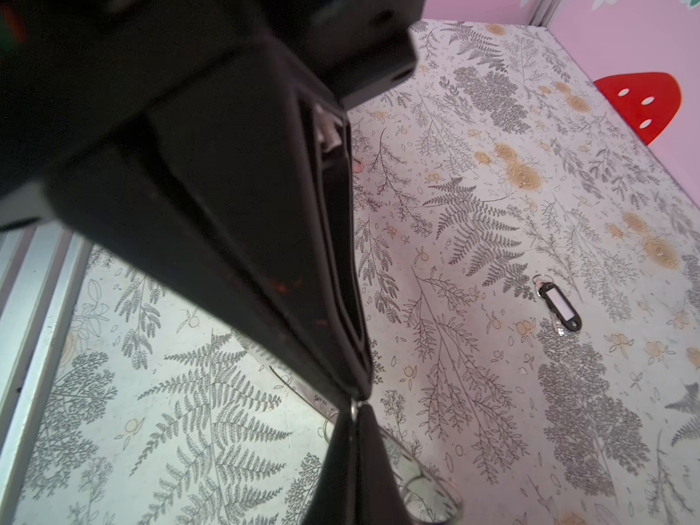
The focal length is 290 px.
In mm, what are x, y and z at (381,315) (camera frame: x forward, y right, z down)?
(264, 28, 44)

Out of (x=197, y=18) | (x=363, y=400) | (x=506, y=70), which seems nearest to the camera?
(x=197, y=18)

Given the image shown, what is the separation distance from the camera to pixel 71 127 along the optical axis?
43 millimetres

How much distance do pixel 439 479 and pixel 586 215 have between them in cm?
32.8

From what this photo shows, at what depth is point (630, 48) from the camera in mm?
465

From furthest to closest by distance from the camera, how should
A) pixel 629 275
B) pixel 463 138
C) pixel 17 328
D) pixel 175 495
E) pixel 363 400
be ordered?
pixel 463 138 → pixel 629 275 → pixel 17 328 → pixel 175 495 → pixel 363 400

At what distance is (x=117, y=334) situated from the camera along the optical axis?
23.5 cm

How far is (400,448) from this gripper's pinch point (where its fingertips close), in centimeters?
15.1

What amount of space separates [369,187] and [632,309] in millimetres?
297

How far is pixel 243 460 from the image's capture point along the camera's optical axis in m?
0.207

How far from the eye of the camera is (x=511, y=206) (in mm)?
341

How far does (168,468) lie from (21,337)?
0.149 m

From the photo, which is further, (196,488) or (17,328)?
(17,328)

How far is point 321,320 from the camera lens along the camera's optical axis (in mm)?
65

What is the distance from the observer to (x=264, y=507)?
197mm

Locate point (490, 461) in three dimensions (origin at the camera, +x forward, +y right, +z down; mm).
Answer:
(221, 106, 140)

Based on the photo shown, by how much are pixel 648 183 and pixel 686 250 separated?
0.100 metres

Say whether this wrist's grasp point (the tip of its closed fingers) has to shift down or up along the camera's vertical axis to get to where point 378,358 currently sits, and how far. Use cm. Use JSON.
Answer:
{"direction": "down", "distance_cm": 2.6}

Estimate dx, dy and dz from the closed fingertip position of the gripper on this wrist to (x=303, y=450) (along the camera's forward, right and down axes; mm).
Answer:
(117, -34, 77)

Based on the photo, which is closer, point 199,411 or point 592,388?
point 199,411

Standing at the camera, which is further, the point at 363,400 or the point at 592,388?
the point at 592,388

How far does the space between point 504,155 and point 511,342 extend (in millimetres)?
241

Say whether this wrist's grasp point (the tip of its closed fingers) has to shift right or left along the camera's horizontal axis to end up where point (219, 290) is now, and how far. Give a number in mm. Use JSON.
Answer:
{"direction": "left", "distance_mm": 27}

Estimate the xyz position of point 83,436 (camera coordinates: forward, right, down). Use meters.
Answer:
(0.204, -0.179, 0.109)

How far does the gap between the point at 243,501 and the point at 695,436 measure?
1.198ft

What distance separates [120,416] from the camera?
211 millimetres

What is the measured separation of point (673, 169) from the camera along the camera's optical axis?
427 mm
